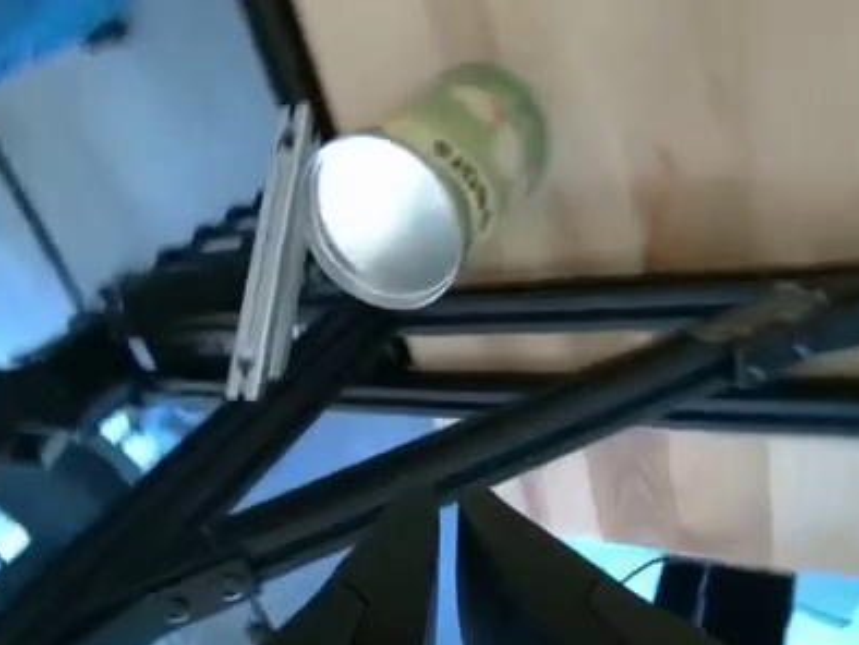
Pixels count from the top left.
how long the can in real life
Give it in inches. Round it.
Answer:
4 inches
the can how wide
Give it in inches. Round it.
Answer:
2 inches
